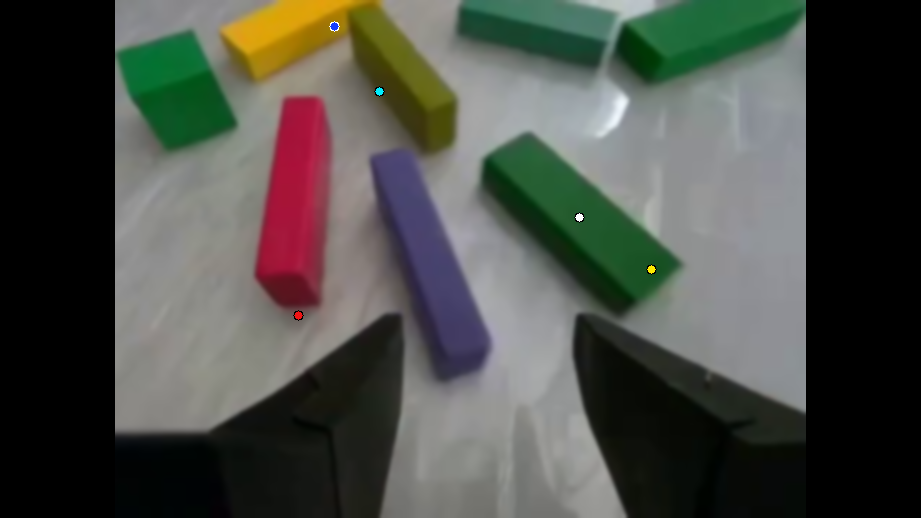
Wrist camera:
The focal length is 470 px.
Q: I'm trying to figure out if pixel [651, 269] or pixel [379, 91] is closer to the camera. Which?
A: pixel [651, 269]
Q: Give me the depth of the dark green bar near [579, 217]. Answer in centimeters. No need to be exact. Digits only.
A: 16
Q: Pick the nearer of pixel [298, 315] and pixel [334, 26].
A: pixel [298, 315]
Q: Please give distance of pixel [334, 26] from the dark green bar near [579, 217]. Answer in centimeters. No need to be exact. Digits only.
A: 15
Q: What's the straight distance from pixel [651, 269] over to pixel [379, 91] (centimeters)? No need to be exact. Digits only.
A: 14
